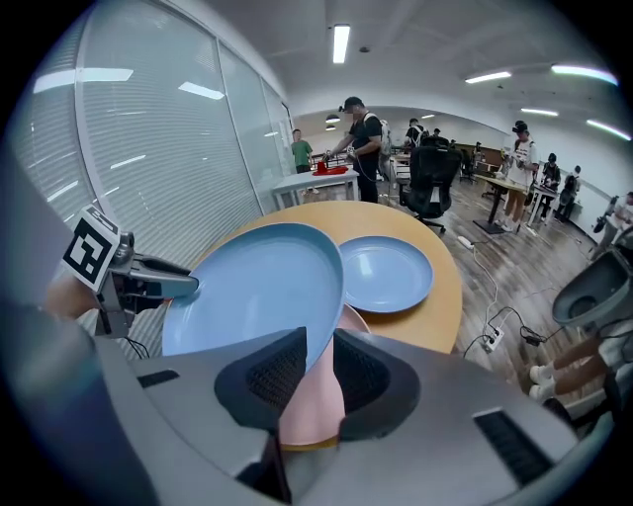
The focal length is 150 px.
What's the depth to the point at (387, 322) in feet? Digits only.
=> 0.8
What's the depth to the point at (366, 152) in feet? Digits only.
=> 5.2
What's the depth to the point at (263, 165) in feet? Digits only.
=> 4.8
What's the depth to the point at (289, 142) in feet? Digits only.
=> 9.2
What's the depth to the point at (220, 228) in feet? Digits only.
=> 2.7
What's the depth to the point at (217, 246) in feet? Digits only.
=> 2.3
